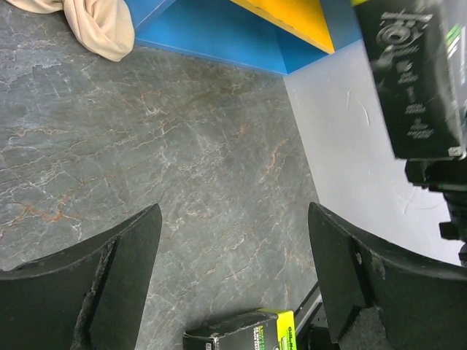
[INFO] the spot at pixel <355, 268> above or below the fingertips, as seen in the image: below
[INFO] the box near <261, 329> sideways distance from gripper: right by 34 millimetres
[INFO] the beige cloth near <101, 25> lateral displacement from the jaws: left by 149 millimetres
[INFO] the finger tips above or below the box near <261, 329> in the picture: above
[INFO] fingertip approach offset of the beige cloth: 249 millimetres
